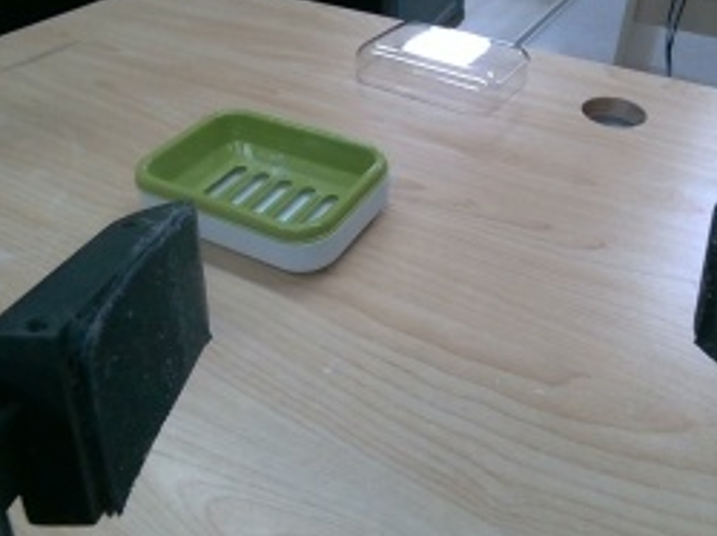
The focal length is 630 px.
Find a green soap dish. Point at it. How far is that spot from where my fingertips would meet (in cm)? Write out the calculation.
Where the fingertips would meet: pixel (467, 250), depth ≈ 11.2 cm
Green soap dish: pixel (285, 184), depth ≈ 38.1 cm
Ahead = object depth − fingertip depth = 38.1 − 11.2 = 26.9 cm
Right of the fingertips ≈ -9.0 cm
Down from the fingertips ≈ -2.5 cm
Distance = √(ahead² + right² + down²) = √(26.9² + (-9.0)² + (-2.5)²) = 28.5 cm
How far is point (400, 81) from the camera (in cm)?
49.8
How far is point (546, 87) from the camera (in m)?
0.514
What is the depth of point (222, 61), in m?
0.547
